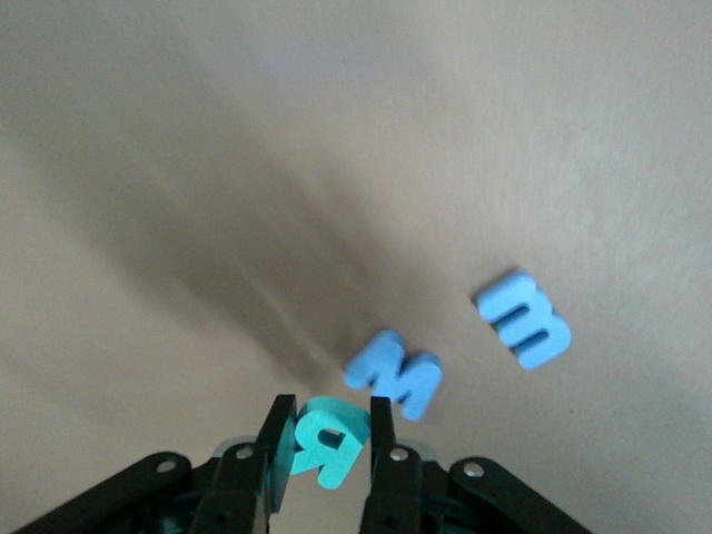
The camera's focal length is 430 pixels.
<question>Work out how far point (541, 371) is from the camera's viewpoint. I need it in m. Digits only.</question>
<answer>0.184</answer>
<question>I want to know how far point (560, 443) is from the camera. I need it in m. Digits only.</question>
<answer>0.195</answer>
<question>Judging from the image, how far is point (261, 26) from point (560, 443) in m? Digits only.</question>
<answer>0.213</answer>
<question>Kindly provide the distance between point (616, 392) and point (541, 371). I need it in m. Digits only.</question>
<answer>0.033</answer>
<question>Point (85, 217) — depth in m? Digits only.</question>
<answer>0.190</answer>
